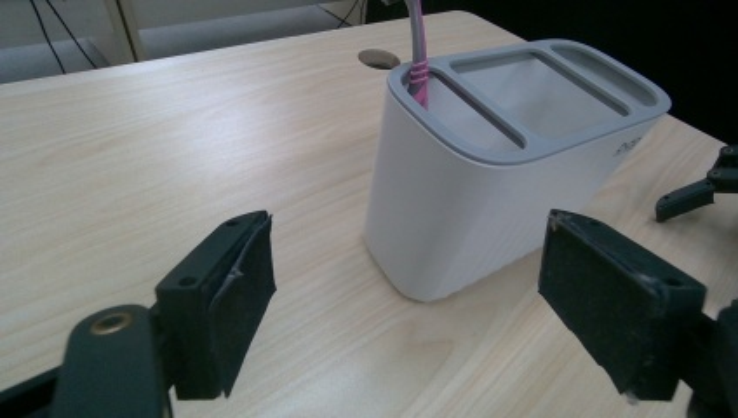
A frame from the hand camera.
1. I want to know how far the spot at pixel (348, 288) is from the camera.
22.1 cm
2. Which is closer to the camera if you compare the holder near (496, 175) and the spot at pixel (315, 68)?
the holder near (496, 175)
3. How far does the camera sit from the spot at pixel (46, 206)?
22.6 cm
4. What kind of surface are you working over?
You are working over a light wood-grain tabletop.
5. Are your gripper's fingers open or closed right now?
Open, gripping nothing
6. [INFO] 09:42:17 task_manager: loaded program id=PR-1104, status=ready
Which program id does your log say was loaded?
The log says that program PR-1104 was loaded.
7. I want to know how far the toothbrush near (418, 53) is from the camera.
16.4 cm
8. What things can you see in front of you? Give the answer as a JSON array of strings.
["table", "holder", "toothbrush", "gripper fingers", "cables"]
